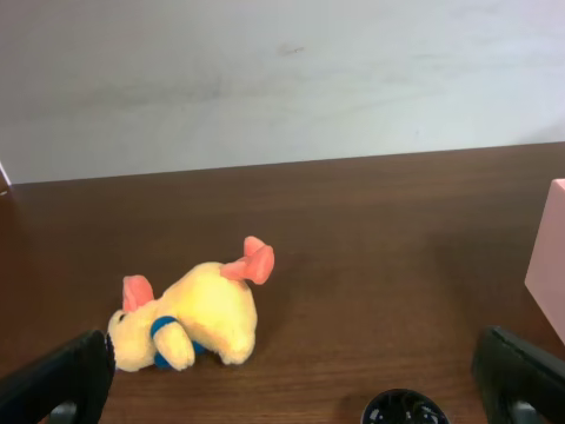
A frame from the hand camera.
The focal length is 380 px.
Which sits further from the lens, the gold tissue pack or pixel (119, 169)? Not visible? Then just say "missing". missing
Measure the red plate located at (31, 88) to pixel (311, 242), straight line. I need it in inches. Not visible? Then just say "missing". missing
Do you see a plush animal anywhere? yes
